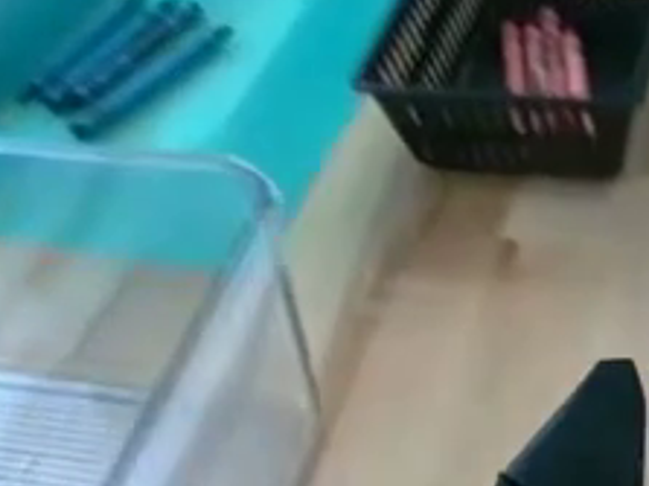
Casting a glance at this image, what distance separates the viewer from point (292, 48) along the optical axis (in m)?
0.371

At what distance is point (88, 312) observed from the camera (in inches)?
15.40

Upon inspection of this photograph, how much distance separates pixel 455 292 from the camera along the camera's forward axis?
0.349 metres

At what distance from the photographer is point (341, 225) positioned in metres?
0.388

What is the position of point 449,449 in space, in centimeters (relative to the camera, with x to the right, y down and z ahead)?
(4.1, 6.7, 30.5)

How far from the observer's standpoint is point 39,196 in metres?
0.391

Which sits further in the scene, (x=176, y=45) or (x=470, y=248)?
(x=176, y=45)

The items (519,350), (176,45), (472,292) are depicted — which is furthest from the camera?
(176,45)

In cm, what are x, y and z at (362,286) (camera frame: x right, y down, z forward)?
(1.6, 1.6, 36.3)

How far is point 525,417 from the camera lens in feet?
1.000

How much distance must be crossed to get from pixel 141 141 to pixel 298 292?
12.8 cm

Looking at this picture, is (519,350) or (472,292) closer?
(519,350)

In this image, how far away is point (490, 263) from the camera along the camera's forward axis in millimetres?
353

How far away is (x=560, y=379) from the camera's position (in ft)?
1.019

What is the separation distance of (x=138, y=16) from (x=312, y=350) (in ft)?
0.830

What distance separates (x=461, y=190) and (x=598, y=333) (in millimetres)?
93

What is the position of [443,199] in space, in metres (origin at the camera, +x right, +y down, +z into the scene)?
(0.049, -0.018, 0.383)

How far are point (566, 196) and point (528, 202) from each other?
15 mm

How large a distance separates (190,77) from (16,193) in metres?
0.117

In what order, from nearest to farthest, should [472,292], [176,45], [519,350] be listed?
[519,350]
[472,292]
[176,45]

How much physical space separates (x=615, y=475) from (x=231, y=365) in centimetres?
16.3

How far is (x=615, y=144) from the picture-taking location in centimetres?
34.5
